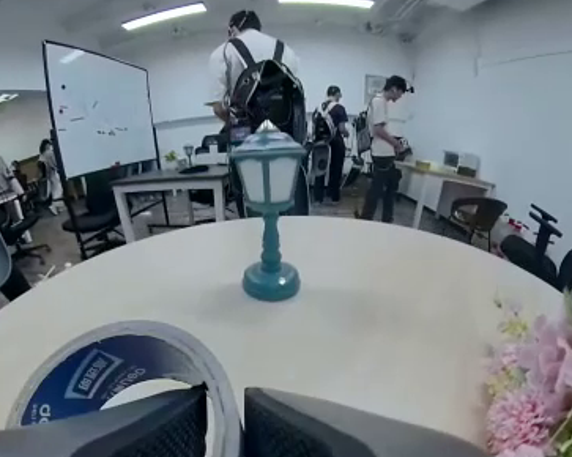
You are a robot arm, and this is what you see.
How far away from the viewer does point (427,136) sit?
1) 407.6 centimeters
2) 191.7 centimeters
1) 407.6 centimeters
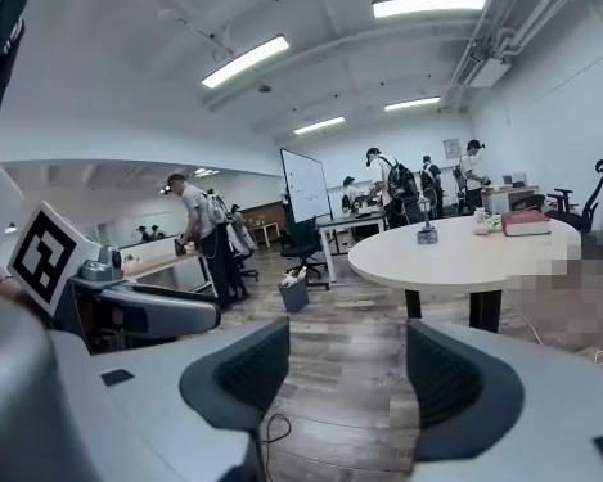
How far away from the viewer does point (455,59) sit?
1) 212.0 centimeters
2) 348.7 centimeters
1) 212.0 centimeters
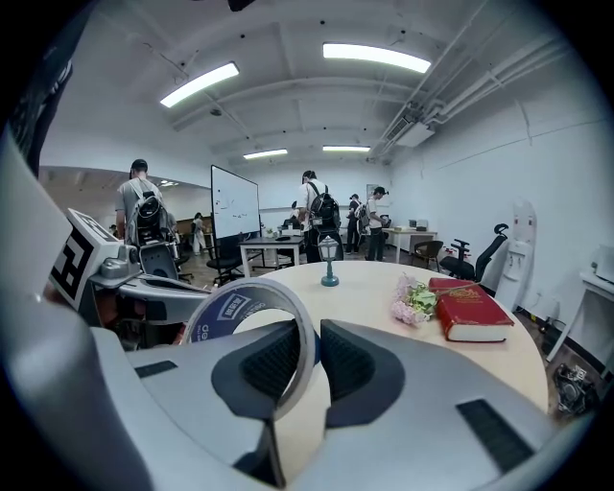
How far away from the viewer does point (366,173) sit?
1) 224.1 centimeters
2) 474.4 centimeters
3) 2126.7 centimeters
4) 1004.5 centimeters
2) 474.4 centimeters
